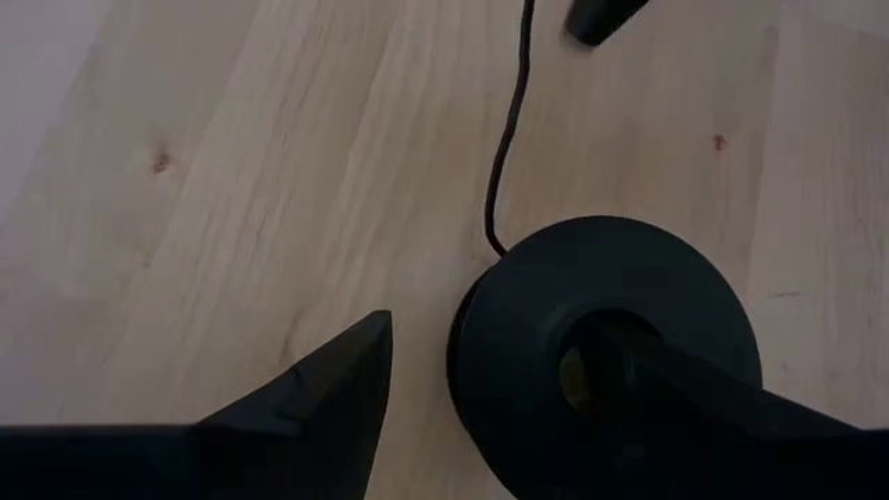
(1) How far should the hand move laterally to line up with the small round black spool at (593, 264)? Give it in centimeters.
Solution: Approximately 2.3 cm to the right.
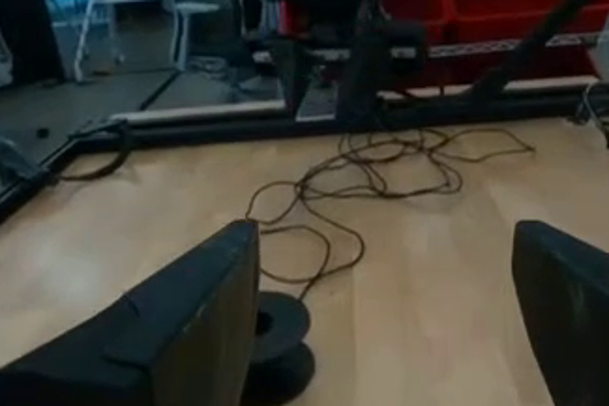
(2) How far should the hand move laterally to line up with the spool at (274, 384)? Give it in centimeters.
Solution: Approximately 4.8 cm to the left.
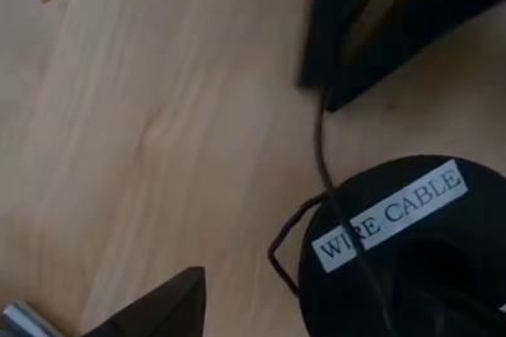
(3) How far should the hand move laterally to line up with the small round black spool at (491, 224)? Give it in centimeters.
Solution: Approximately 4.7 cm to the right.
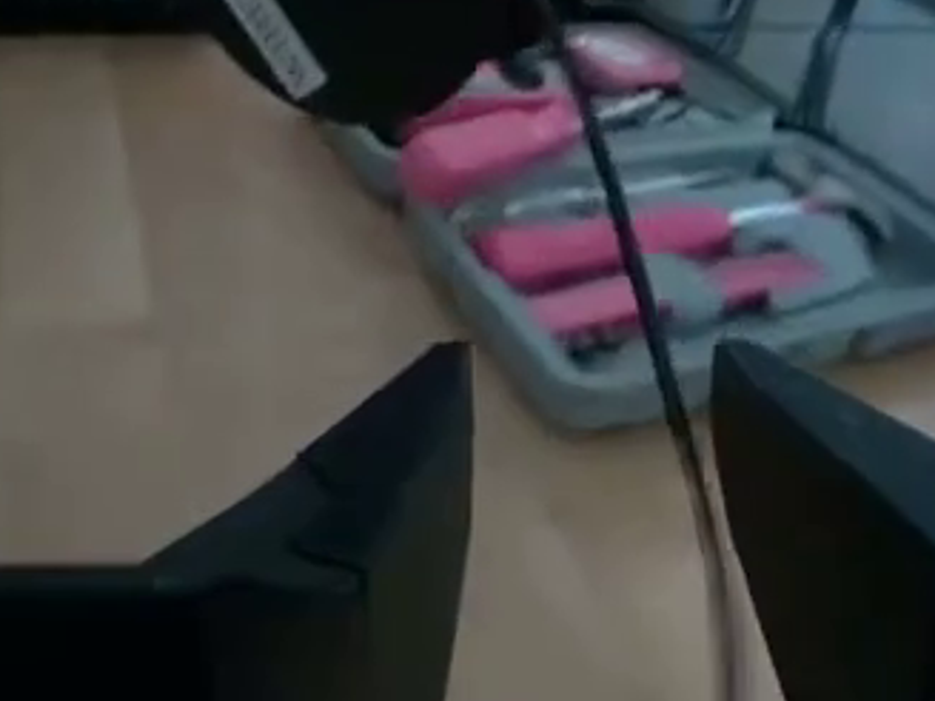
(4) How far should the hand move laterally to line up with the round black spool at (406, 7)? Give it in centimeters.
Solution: Approximately 2.5 cm to the left.
